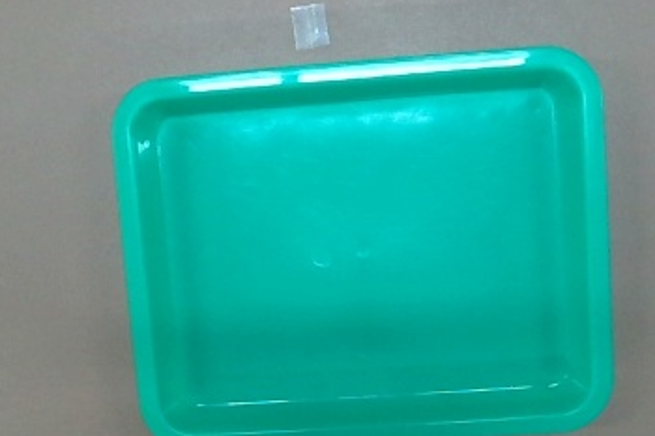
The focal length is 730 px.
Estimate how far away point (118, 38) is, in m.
0.52
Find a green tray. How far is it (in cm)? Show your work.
Pixel: (363, 246)
Edge pixels: (125, 269), (609, 236)
Span in the image = √((609 − 125)² + (269 − 236)²) = 485 px
Physical span ≈ 33.0 cm
Depth = focal length × physical span / span in the image = 730 × 33.0 / 485 = 49.7 cm
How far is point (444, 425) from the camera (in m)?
0.51
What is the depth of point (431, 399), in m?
0.53
